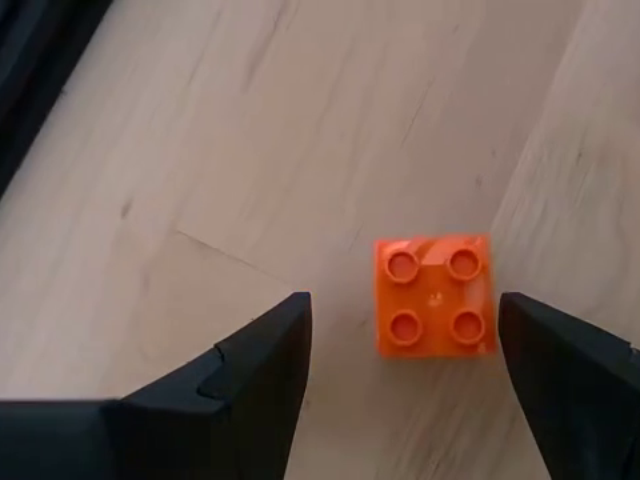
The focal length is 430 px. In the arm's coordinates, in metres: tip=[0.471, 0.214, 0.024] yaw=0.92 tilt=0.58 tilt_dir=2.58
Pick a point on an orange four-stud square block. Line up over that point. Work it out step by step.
Orange four-stud square block: pixel (435, 315)
Going straight down, the gripper lands at: (403, 319)
Error right in the image ≈ 0.008 m
Error up in the image ≈ 0.001 m
Image right, in the arm's axes = (cos(yaw), sin(yaw)) = (cos(0.92), sin(0.92)) = (0.606, 0.796)
Image up, in the arm's axes = (-sin(yaw), cos(yaw)) = (-0.796, 0.606)
Move = error right * image right + error up * image up = 0.008 * (0.606, 0.796) + 0.001 * (-0.796, 0.606) = (0.004, 0.007) m
Target = tip + move = (0.471, 0.214) + (0.004, 0.007) = (0.475, 0.221) m
Distance to move = sqrt(0.004^2 + 0.007^2) = 0.008 m
Already lined up (within 0.02 m)? 0.008 < 0.02, so yes
